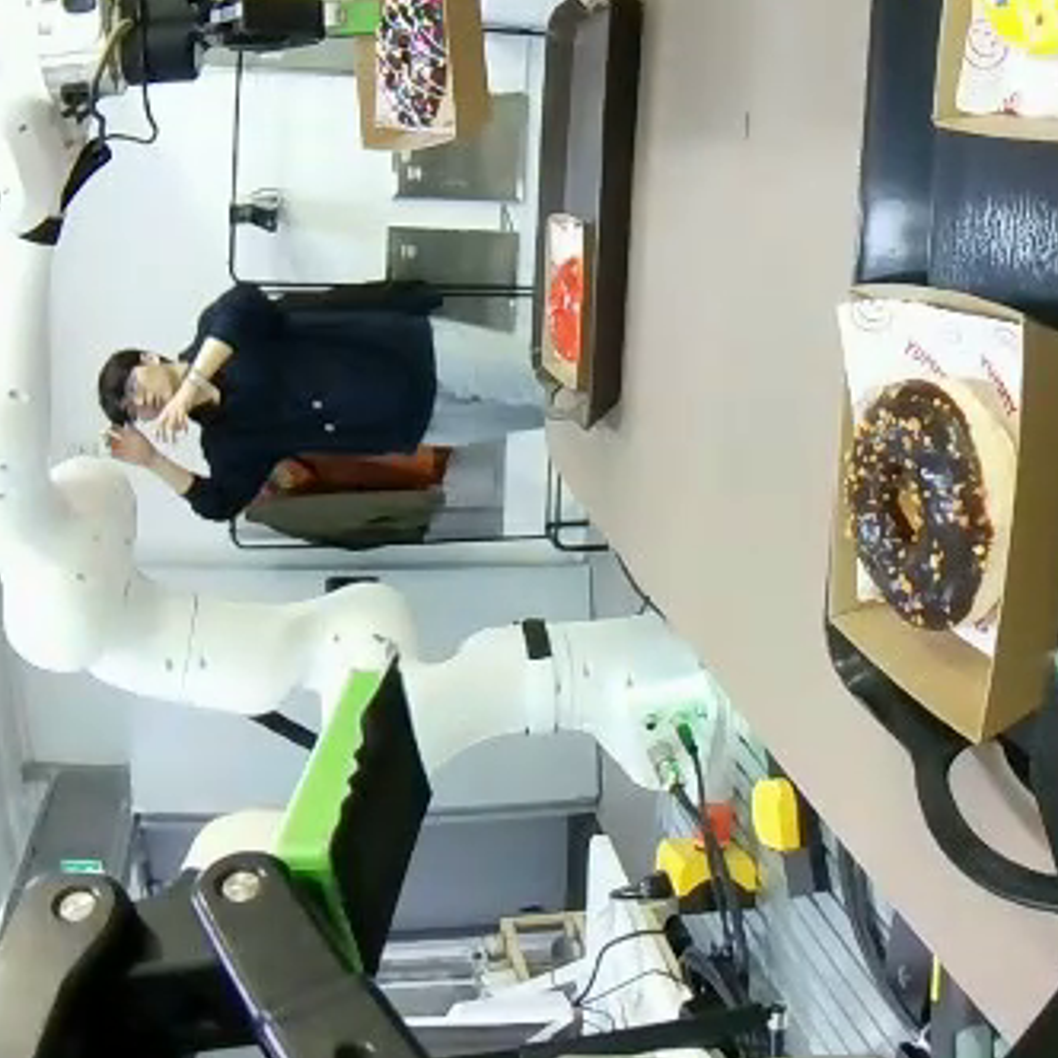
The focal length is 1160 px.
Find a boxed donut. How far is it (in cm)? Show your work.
Location: (963, 396)
Opposite edges: (948, 723), (964, 294)
Apparent span = sqrt((964 - 948)^2 + (723 - 294)^2) = 429 px
Actual span ≈ 15.2 cm
Distance = focal length * actual span / apparent span = 1160 * 15.2 / 429 = 41.1 cm
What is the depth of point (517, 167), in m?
4.420
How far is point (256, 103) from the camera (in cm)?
400.0
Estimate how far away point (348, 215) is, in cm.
416.0
